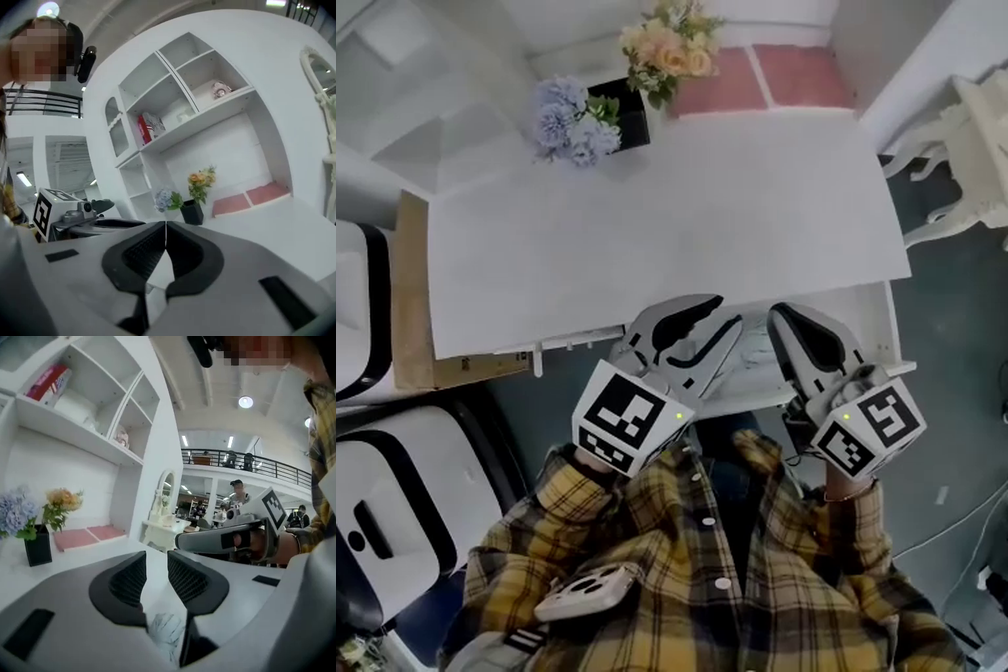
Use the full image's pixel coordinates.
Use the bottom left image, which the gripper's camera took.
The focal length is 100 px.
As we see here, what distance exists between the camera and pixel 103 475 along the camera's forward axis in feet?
1.90

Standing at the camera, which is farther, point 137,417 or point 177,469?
point 177,469

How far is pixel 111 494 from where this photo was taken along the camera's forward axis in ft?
2.23

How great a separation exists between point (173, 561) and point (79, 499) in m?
0.36

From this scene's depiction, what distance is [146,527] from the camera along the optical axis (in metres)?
1.18

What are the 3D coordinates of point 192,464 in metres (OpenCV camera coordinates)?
(1.109, -1.744, 4.191)

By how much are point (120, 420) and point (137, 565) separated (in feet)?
2.79

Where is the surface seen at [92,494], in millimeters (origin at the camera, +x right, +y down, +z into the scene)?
(-484, -63, 532)

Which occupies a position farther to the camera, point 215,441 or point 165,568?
point 215,441

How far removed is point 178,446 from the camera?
1887mm

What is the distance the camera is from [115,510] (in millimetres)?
669

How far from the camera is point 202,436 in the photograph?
451.6 centimetres

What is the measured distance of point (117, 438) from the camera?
1.692 ft

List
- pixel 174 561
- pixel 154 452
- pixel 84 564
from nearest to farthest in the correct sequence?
pixel 174 561
pixel 84 564
pixel 154 452

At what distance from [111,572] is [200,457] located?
16.408 ft

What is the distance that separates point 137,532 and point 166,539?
350 mm

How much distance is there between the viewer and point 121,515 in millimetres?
644

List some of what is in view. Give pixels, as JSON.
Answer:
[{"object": "umbrella", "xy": [166, 632]}]
